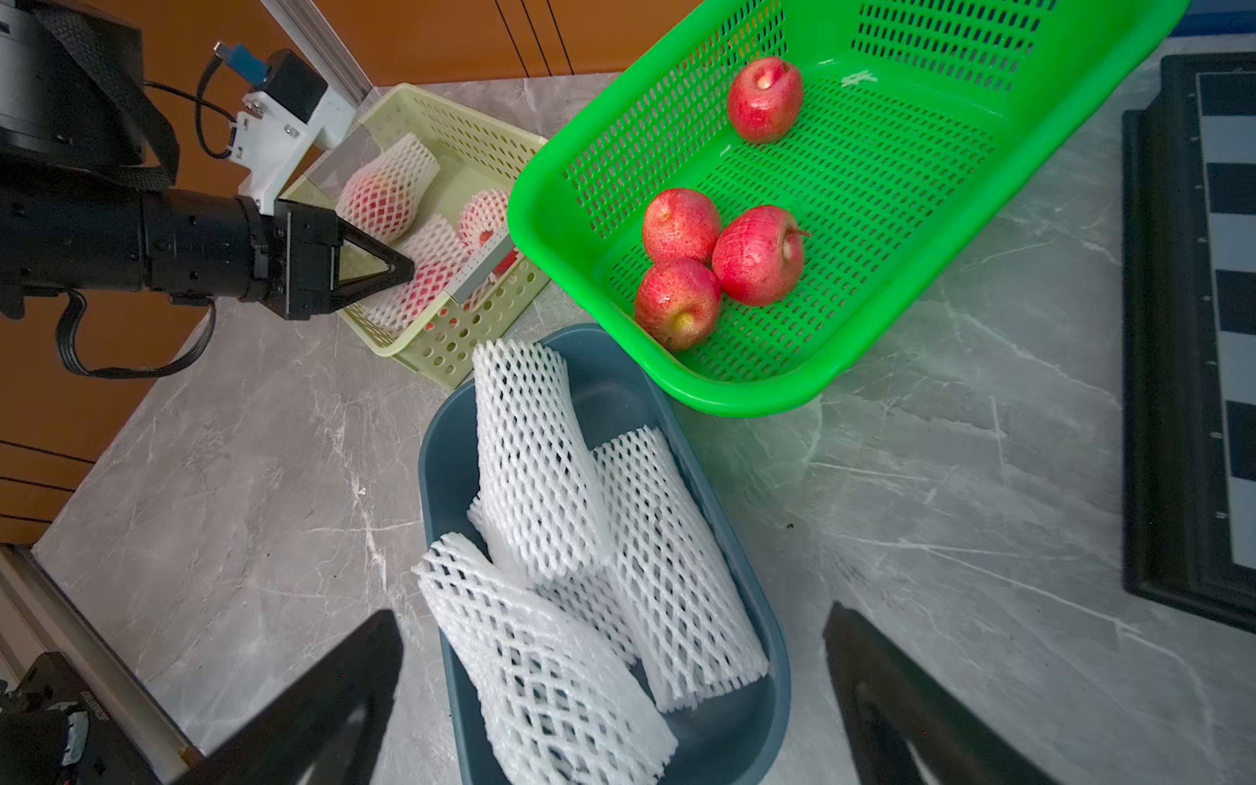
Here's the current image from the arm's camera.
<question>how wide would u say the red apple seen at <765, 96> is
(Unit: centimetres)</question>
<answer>Approx. 6.0 cm.</answer>
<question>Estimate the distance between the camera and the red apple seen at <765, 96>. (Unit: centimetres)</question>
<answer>Approx. 35.6 cm.</answer>
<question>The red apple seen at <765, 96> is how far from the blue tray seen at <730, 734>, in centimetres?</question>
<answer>Approx. 41.1 cm.</answer>
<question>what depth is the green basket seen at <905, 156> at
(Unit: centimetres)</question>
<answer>Approx. 35.0 cm.</answer>
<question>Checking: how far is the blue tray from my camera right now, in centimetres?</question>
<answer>Approx. 22.7 cm.</answer>
